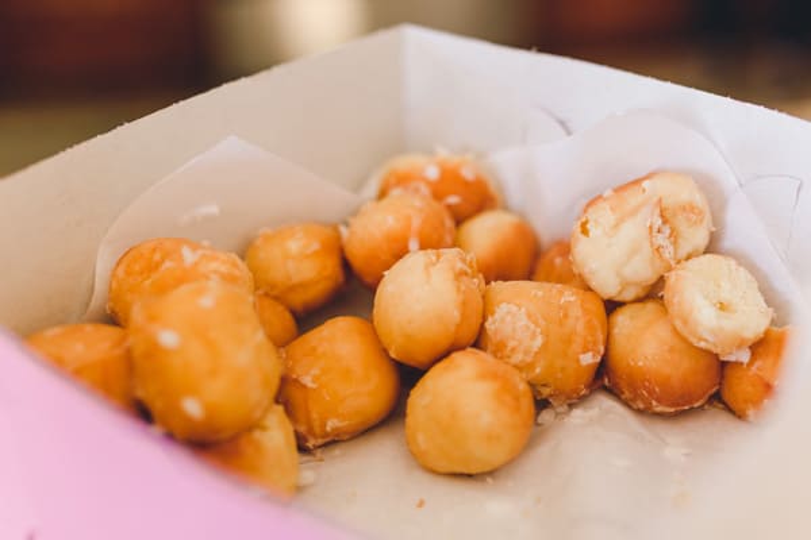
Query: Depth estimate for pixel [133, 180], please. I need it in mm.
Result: 341 mm or so.
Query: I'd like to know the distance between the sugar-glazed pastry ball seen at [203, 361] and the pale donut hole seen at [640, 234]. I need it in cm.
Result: I'd say 12.2 cm.
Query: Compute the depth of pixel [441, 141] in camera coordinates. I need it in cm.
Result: Its depth is about 43.0 cm.
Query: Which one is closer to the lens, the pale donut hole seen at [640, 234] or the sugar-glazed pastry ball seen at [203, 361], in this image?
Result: The sugar-glazed pastry ball, it seems.
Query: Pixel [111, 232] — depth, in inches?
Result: 13.2 in, roughly.
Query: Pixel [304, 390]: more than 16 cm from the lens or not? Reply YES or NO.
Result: YES
